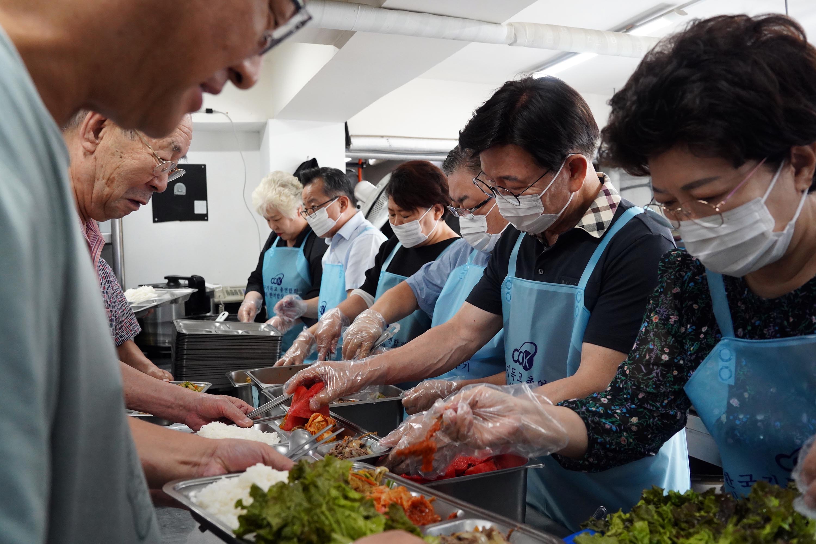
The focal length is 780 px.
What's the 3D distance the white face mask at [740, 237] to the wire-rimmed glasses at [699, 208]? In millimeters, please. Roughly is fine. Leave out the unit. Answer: 59
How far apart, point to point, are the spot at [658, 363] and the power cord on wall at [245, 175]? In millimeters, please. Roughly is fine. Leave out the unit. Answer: 3232
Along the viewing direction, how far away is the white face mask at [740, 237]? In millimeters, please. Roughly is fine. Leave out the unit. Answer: 924
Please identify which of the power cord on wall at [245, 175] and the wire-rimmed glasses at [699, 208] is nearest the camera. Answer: wire-rimmed glasses
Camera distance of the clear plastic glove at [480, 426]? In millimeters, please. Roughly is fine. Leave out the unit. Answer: 1030
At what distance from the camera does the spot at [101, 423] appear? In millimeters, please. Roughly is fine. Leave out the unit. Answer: 659
